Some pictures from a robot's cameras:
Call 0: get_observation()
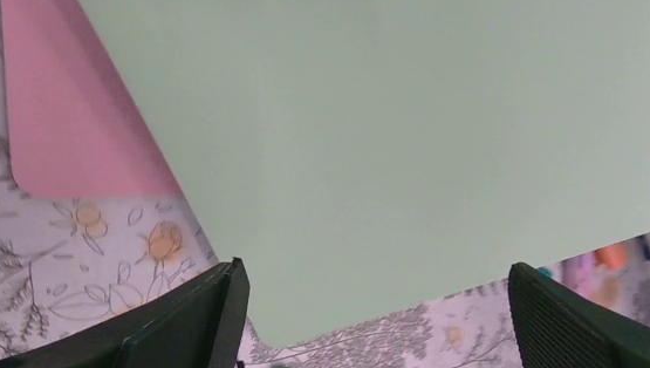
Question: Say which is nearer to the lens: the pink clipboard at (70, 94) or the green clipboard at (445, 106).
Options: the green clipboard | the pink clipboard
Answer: the green clipboard

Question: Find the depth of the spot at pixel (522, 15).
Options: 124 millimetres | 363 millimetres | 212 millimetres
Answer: 212 millimetres

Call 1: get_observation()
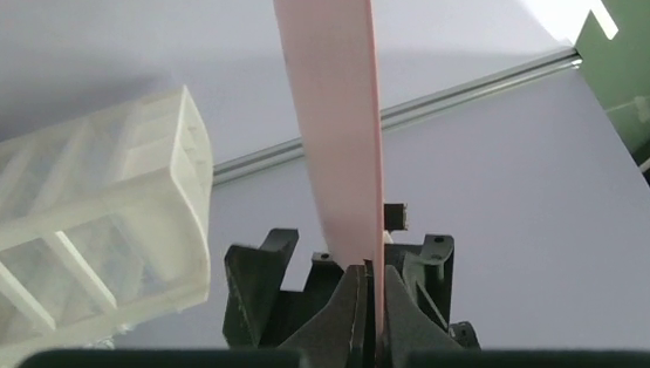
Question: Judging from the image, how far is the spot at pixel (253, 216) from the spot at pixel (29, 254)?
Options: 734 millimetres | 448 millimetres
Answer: 448 millimetres

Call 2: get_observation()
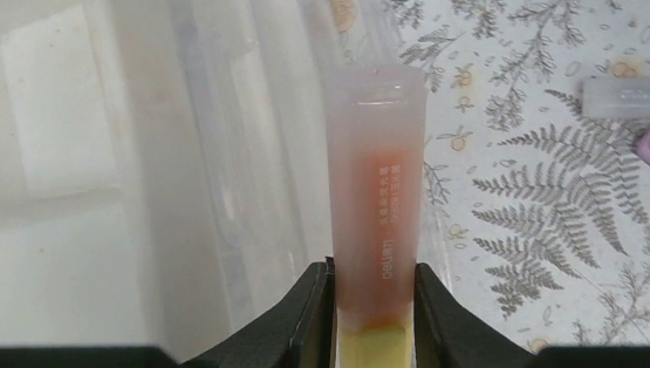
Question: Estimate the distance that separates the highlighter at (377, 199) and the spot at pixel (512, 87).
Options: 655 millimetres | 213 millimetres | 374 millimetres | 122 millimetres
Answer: 213 millimetres

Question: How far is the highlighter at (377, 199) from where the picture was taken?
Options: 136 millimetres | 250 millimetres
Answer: 136 millimetres

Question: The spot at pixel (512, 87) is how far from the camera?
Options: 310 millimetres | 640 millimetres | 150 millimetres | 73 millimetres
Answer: 310 millimetres

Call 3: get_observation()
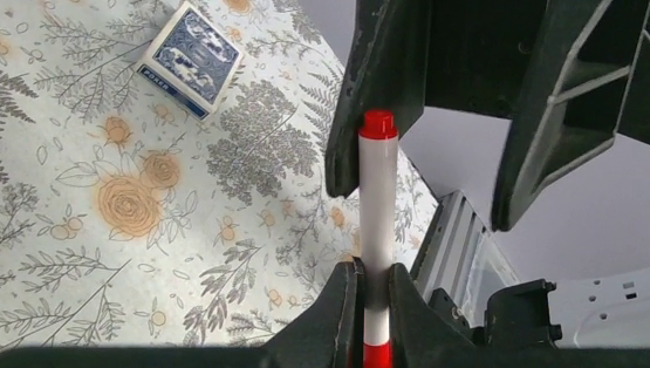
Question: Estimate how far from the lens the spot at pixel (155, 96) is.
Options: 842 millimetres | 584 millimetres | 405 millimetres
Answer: 405 millimetres

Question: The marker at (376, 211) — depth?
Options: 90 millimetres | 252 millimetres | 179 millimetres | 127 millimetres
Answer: 127 millimetres

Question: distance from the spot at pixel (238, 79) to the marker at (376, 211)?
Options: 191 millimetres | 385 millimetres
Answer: 385 millimetres

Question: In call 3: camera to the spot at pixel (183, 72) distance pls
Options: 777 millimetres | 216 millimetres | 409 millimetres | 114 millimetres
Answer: 409 millimetres

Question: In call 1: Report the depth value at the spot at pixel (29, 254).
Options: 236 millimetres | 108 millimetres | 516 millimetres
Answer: 516 millimetres

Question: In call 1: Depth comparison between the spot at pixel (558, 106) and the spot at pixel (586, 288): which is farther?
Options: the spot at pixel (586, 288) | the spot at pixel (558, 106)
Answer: the spot at pixel (558, 106)

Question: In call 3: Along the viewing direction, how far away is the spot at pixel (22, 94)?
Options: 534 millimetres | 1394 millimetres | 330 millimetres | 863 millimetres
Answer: 330 millimetres

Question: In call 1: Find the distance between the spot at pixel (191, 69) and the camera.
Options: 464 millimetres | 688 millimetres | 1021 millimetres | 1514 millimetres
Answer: 688 millimetres

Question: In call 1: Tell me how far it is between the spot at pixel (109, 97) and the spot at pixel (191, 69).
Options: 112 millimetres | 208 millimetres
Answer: 112 millimetres

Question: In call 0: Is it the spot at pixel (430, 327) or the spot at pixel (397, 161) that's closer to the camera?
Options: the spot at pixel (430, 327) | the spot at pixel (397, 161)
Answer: the spot at pixel (397, 161)

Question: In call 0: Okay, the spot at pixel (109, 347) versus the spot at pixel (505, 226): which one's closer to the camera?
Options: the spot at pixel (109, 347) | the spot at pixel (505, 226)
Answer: the spot at pixel (109, 347)

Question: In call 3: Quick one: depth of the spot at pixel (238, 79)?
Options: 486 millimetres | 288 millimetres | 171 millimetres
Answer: 486 millimetres

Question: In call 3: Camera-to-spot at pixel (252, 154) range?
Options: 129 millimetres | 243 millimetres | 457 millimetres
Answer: 457 millimetres

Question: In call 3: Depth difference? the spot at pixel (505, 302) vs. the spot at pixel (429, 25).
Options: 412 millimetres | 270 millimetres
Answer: 270 millimetres

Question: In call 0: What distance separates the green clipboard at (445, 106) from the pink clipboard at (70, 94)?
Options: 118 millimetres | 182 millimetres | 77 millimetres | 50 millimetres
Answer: 182 millimetres

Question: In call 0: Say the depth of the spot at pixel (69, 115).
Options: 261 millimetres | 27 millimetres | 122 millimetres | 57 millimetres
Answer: 261 millimetres

